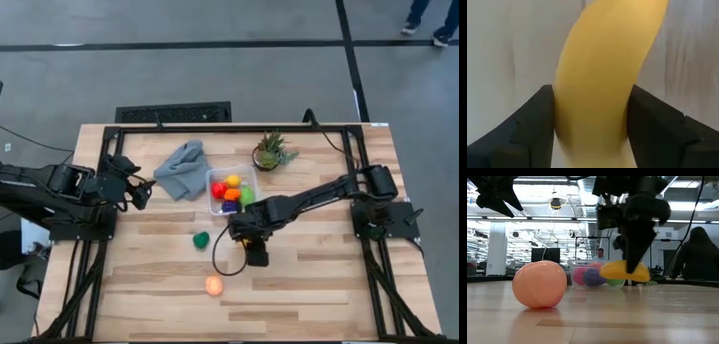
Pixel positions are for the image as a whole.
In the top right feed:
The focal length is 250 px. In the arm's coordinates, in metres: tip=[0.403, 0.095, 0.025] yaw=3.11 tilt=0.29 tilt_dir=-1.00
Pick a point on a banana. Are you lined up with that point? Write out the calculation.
Banana: at (592, 88)
Spot straight below the gripper: (589, 93)
Gap right in the image ≈ 0.003 m
Gap up in the image ≈ 0.008 m
Image right, in the arm's axes = (cos(yaw), sin(yaw)) = (cos(3.11), sin(3.11)) = (-1.000, 0.032)
Image up, in the arm's axes = (-sin(yaw), cos(yaw)) = (-0.032, -1.000)
Move = gap right · image right + gap up · image up = 0.003 · (-1.000, 0.032) + 0.008 · (-0.032, -1.000) = (-0.003, -0.008) m
Goal = tip + move = (0.403, 0.095) + (-0.003, -0.008) = (0.400, 0.087) m
Distance to move = √((-0.003)² + (-0.008)²) = 0.009 m
Lined up (within 0.02 m)? 0.009 < 0.02, so yes
